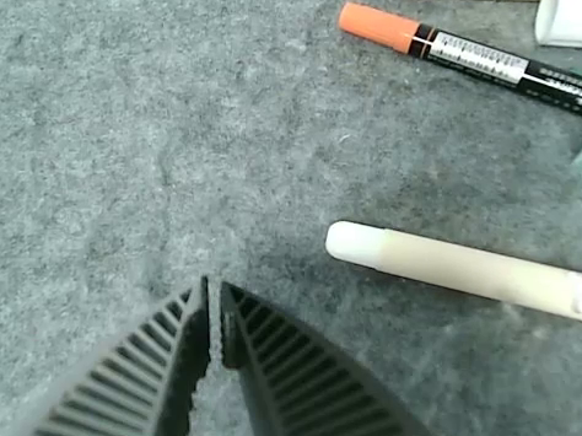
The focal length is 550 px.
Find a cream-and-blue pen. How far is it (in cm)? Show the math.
Pixel: (556, 290)
Opposite edges: (484, 296), (494, 254)
Size in pixels = √((494 − 484)² + (296 − 254)²) = 43 px
Actual size ≈ 1.2 cm
Distance = focal length × actual size / size in pixels = 550 × 1.2 / 43 = 15.3 cm
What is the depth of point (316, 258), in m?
0.17
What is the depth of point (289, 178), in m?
0.18
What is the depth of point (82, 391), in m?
0.09
